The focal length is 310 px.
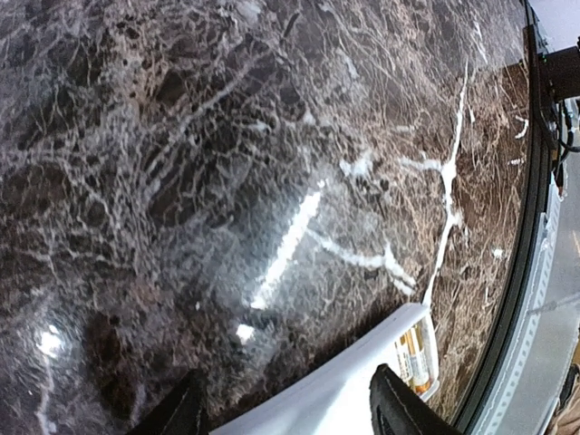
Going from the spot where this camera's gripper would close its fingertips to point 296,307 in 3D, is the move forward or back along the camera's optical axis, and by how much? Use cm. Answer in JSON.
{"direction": "forward", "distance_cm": 2.0}

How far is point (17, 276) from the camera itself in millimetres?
70

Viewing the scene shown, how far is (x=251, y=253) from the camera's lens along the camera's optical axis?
0.10 meters

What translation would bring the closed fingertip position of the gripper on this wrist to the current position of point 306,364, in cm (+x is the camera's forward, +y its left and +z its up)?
(2.2, -0.7, -0.4)

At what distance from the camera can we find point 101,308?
82 mm

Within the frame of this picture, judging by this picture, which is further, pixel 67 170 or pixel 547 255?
pixel 547 255

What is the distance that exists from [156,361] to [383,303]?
0.10m

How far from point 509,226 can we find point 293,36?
0.21 metres

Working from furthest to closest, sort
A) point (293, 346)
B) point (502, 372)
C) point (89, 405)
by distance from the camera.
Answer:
point (502, 372)
point (293, 346)
point (89, 405)

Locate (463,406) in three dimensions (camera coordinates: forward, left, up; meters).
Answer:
(0.176, -0.136, -0.141)

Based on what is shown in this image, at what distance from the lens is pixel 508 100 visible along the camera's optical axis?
8.32 inches

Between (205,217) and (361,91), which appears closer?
(205,217)

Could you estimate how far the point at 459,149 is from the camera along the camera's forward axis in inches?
6.43

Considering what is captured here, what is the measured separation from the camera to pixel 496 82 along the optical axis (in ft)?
0.66

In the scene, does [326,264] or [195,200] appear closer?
[195,200]

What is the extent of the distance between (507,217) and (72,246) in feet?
0.86

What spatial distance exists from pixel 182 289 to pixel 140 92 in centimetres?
6.5

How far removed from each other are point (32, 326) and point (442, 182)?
19.3cm

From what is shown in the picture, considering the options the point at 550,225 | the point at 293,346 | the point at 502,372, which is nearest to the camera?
the point at 293,346

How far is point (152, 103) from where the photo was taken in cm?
9.0

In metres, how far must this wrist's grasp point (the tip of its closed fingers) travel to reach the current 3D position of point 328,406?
0.02

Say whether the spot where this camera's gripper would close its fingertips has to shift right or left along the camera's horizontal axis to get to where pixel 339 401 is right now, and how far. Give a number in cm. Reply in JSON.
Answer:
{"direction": "right", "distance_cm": 1.9}

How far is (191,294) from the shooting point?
9.5 cm

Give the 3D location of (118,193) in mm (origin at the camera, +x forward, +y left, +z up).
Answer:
(85, 50, 8)

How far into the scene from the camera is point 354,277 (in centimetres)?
12.5

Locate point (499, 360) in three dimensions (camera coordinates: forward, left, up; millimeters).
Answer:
(200, -184, -120)

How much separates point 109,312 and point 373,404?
0.266 feet
